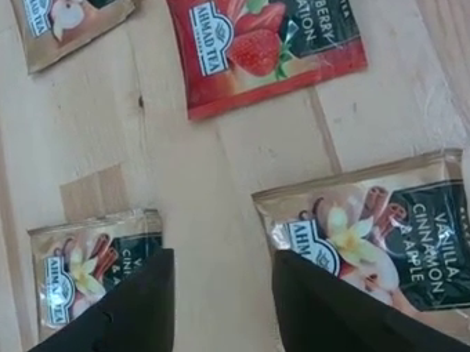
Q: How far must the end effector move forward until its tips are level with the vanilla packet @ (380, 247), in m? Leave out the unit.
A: 0.048
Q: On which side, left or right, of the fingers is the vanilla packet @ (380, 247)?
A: right
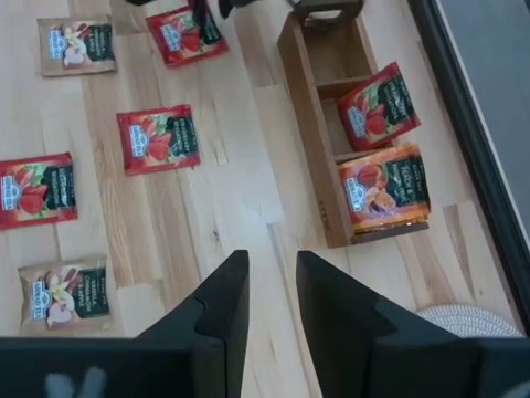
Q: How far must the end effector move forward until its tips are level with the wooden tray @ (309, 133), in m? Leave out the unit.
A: 0.274
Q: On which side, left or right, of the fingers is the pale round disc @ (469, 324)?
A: right
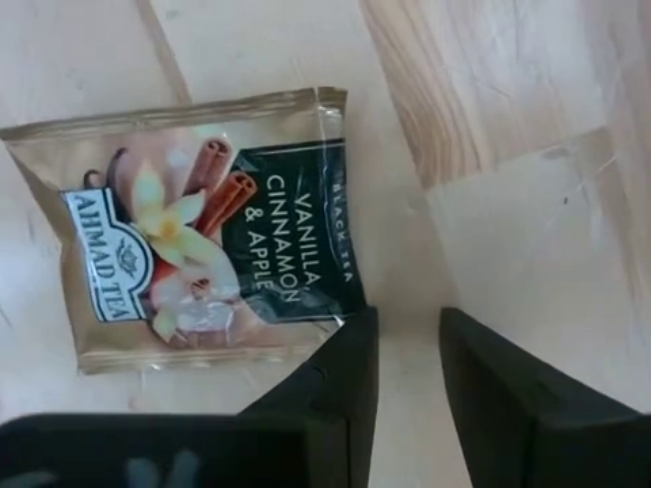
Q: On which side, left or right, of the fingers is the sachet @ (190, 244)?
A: left
